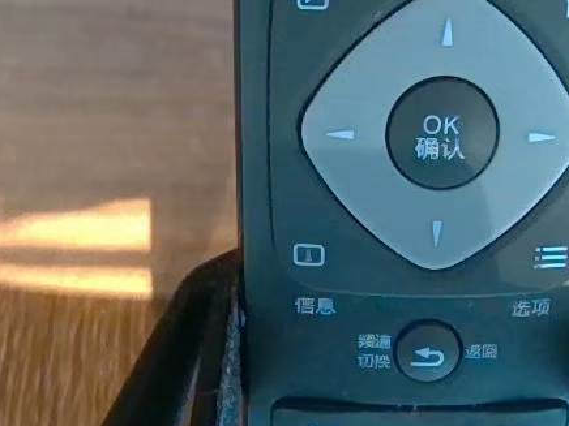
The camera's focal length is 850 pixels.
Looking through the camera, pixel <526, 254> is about 0.102 m away.
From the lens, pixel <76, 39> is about 0.175 m away.
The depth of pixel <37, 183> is 0.198 m.
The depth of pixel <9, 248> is 0.209 m.
